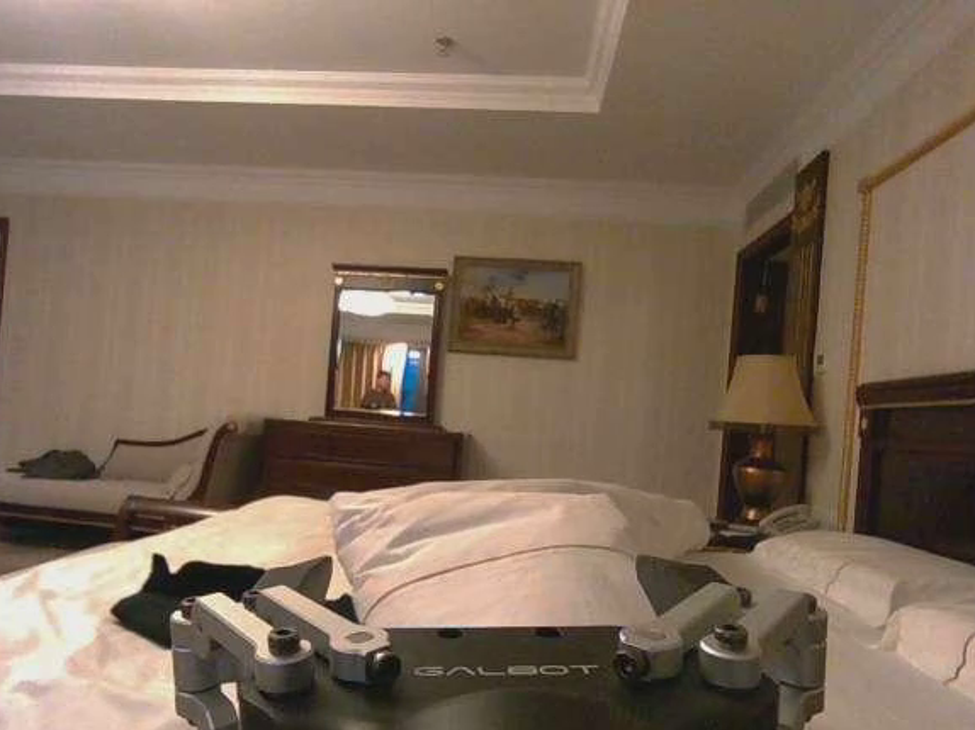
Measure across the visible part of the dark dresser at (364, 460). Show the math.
True size ≈ 110.7 cm
Endpoints: (263, 457), (460, 464)
Size in pixels = √((460 − 263)² + (464 − 457)²) = 197 px
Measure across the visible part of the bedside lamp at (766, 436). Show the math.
True size ≈ 54.2 cm
Endpoints: (742, 357), (781, 484)
Size in pixels = √((781 − 742)² + (484 − 357)²) = 133 px
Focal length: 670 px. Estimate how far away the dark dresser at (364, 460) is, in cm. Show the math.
Distance from the camera = focal length × true size / size in pixels = 670 × 110.7 / 197 = 376.5 cm
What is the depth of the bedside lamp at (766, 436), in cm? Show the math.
Distance from the camera = focal length × true size / size in pixels = 670 × 54.2 / 133 = 273.0 cm
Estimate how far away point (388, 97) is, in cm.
320.6
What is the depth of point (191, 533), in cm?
166.6
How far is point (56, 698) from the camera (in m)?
0.71
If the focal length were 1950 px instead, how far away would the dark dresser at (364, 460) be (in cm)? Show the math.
Distance from the camera = focal length × true size / size in pixels = 1950 × 110.7 / 197 = 1095.8 cm
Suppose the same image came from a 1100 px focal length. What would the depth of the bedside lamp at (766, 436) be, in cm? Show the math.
Distance from the camera = focal length × true size / size in pixels = 1100 × 54.2 / 133 = 448.3 cm
